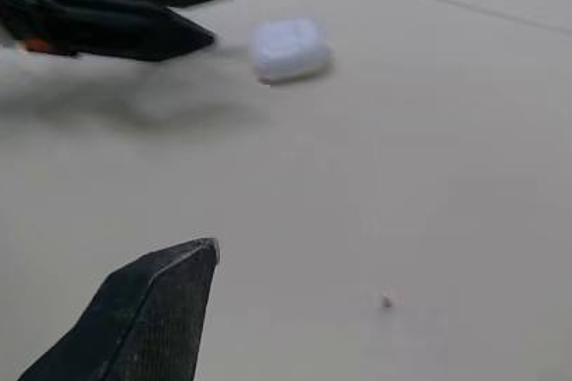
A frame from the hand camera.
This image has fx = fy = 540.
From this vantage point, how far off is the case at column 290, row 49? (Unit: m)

The camera is 0.311m from the case at column 290, row 49.

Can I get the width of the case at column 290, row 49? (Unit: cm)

4.4cm wide.

